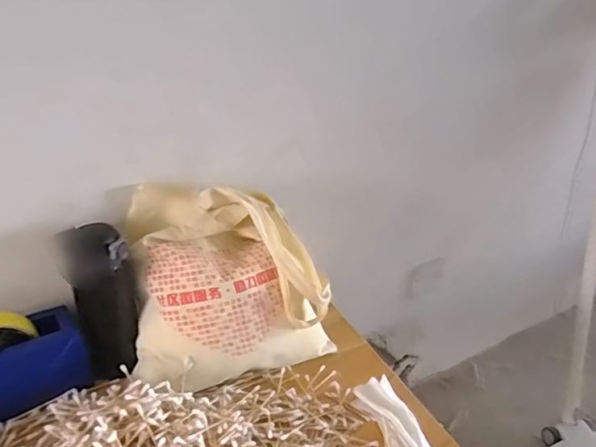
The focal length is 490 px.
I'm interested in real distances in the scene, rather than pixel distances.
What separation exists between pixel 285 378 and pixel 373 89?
28.72 inches

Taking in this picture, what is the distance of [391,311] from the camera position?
1.263 m

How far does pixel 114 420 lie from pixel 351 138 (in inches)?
32.30

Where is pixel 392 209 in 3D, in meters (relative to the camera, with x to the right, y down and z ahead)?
(0.238, -0.035, 1.206)

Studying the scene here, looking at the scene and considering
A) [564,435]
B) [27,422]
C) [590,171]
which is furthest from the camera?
[564,435]

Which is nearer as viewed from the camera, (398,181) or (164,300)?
(164,300)

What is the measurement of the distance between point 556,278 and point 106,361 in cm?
96.7

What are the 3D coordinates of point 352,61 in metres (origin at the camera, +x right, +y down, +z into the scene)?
(0.132, -0.379, 1.165)

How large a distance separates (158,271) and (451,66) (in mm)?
785

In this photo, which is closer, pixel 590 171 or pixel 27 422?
pixel 27 422

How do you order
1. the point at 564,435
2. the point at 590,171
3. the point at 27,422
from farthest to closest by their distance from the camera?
the point at 564,435
the point at 590,171
the point at 27,422

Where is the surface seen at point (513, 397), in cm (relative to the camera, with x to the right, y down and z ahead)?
(58.1, 46.8, 123.7)

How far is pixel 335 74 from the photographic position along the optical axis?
118.6cm

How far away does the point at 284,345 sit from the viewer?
2.242 ft

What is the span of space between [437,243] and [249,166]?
0.514 meters

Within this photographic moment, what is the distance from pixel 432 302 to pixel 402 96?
0.513 meters

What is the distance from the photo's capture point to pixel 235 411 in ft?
2.016

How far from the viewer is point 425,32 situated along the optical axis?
3.443 feet

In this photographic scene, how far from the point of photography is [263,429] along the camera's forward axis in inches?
24.13

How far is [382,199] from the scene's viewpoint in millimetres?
1211

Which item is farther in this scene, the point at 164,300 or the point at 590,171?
the point at 590,171

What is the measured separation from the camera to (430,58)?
1074 mm

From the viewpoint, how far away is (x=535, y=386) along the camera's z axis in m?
1.204
